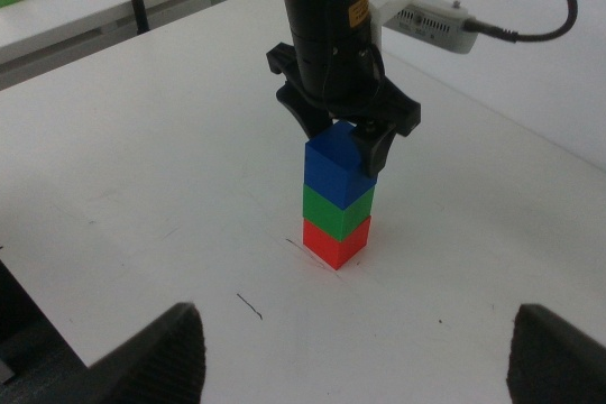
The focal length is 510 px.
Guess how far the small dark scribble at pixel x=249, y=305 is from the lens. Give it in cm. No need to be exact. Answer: 50 cm
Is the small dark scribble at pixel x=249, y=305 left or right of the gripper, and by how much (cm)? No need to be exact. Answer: left: 9 cm
